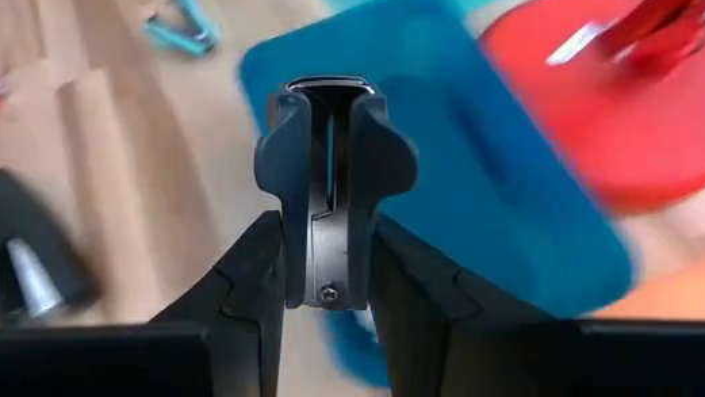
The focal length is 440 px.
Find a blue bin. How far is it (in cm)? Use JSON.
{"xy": [497, 206], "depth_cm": 25.3}
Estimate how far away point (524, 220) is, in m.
0.242
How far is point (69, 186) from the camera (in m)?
0.314
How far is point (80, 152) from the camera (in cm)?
32.6
